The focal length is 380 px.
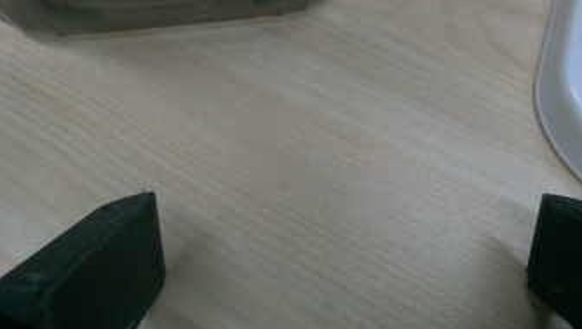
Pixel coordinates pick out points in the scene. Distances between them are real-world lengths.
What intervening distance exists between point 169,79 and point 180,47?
1.4 cm

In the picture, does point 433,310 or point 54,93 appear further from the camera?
point 54,93

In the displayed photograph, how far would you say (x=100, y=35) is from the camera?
0.142 m

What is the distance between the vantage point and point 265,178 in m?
0.111

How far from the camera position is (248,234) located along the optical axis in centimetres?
10.3

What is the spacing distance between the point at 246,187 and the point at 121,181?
3.7 cm

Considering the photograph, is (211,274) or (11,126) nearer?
(211,274)

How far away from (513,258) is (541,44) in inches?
3.25

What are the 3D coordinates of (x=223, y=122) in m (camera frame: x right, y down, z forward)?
(-0.021, -0.013, 0.121)

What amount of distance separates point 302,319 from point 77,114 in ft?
0.314

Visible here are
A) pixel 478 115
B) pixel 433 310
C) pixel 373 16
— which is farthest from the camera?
pixel 373 16

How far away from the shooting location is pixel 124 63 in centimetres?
13.5

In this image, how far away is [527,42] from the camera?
0.434 feet

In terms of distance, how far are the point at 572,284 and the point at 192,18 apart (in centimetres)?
13.5

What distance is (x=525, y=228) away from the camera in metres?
0.099

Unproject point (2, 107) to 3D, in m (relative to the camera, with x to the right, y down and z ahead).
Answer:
(-0.093, -0.019, 0.128)

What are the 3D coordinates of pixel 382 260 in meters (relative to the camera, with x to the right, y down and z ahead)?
(0.024, 0.025, 0.097)

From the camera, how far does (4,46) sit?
0.465ft

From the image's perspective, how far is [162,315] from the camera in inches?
3.68

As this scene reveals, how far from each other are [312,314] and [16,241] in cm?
8.2

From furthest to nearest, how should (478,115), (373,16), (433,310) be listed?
(373,16) → (478,115) → (433,310)

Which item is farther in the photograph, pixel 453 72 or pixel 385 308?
pixel 453 72

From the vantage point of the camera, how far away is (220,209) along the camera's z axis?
10.7cm
